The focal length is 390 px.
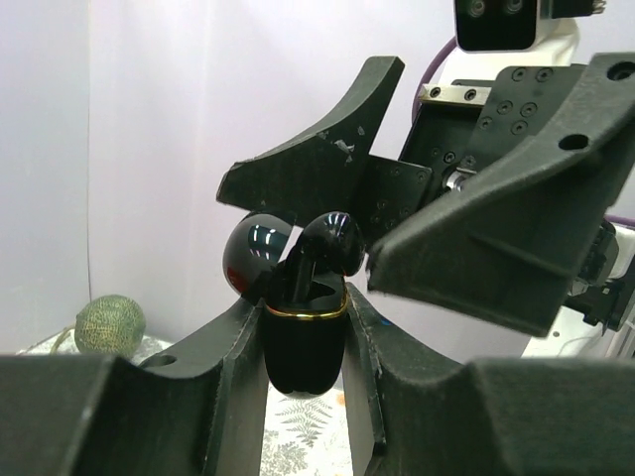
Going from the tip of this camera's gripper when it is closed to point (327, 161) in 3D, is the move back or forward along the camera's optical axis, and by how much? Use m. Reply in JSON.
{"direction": "forward", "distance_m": 0.041}

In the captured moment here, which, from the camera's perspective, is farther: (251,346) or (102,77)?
(102,77)

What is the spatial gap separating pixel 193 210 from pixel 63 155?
266mm

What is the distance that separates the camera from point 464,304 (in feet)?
0.39

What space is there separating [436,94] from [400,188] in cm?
5.5

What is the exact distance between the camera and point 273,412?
0.08m

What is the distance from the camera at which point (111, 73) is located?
0.73 meters

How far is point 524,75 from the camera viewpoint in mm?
163

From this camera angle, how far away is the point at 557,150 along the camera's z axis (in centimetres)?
12.0

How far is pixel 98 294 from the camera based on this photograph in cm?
87.4

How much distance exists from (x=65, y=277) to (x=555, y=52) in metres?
0.90

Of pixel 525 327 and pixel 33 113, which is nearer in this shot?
pixel 525 327

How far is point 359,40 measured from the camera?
0.62 m

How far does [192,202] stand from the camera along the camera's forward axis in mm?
760

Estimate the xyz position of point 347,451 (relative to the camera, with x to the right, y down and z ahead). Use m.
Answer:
(0.007, 0.038, 0.070)

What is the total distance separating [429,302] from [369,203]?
0.333 feet

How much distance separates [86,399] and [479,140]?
17.7 cm

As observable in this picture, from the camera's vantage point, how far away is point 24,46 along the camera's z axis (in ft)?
2.04

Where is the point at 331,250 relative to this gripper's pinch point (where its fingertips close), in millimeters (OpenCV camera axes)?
(8, -15, -37)

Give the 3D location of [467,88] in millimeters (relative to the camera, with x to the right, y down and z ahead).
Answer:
(77, -74, 188)

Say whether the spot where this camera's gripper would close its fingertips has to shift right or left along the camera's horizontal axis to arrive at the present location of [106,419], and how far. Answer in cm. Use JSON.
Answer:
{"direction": "left", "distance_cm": 1.6}

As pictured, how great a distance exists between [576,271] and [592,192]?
0.088 feet

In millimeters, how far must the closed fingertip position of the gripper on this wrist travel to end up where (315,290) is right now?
30

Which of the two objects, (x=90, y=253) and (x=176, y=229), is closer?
(x=176, y=229)

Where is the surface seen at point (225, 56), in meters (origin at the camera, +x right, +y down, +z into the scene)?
(-0.146, -0.322, 0.671)

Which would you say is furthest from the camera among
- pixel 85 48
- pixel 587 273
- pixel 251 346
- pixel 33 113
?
pixel 85 48

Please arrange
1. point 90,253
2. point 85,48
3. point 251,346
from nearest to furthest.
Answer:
1. point 251,346
2. point 85,48
3. point 90,253
